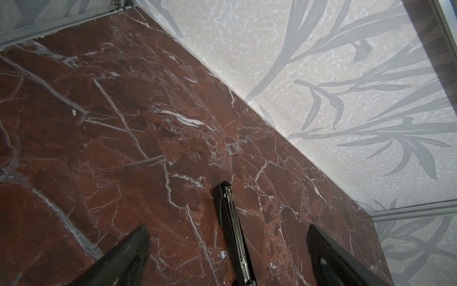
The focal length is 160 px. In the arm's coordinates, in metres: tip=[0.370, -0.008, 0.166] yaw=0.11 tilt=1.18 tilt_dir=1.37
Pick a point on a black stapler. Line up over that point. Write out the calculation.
Black stapler: at (227, 210)
Where the gripper would land: (149, 250)
Error right in the picture: about 0.099 m
Error up in the picture: about 0.052 m
Picture right, in the arm's axes = (cos(yaw), sin(yaw)) = (cos(0.11), sin(0.11)) = (0.994, 0.110)
Picture up, in the arm's axes = (-sin(yaw), cos(yaw)) = (-0.110, 0.994)
Move = error right * picture right + error up * picture up = 0.099 * (0.994, 0.110) + 0.052 * (-0.110, 0.994) = (0.093, 0.063) m
Target = tip + move = (0.370, -0.008) + (0.093, 0.063) = (0.463, 0.055) m
Length of the move = sqrt(0.093^2 + 0.063^2) = 0.112 m
Already lined up (within 0.02 m)? 0.112 >= 0.02, so no
